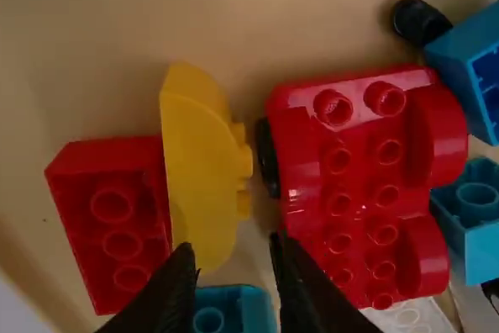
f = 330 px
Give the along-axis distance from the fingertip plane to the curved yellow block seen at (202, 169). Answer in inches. 0.3 in
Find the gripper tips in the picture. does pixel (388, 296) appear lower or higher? lower
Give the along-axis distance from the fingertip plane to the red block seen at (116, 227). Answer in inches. 0.3 in
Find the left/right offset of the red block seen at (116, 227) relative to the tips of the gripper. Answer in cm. 3.8 cm to the left
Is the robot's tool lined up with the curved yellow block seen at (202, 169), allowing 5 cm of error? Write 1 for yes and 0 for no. 1
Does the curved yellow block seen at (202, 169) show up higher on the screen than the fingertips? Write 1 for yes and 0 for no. 1
